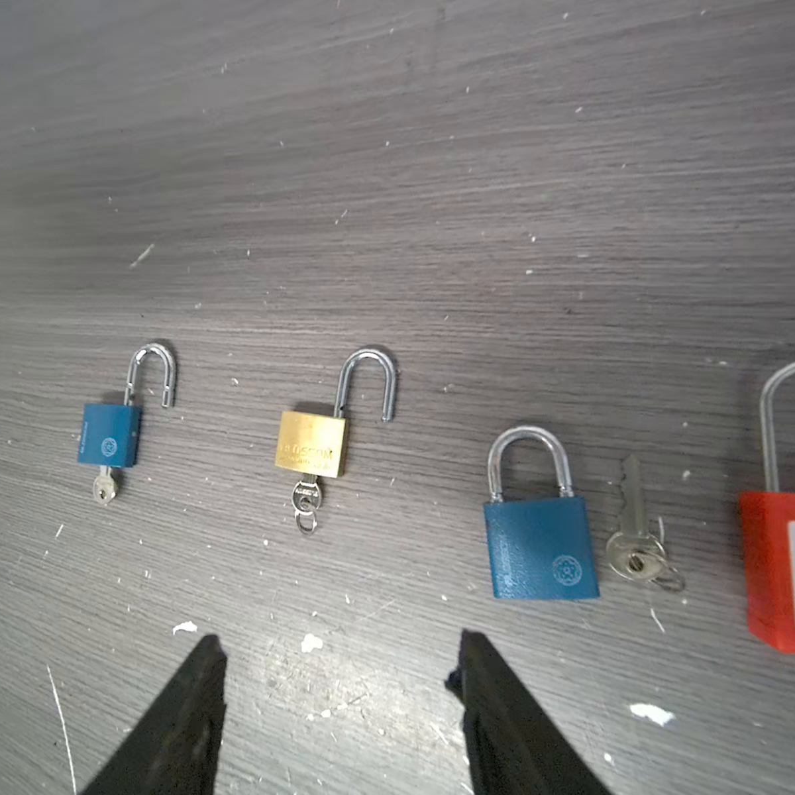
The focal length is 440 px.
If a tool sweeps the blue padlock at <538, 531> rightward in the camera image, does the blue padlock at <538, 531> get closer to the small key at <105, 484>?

No

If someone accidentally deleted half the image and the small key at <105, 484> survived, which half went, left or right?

Right

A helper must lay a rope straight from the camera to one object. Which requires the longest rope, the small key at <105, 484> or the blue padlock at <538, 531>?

The small key

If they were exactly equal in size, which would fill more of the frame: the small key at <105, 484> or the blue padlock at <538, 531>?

The blue padlock

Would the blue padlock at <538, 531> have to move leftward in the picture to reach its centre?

Yes

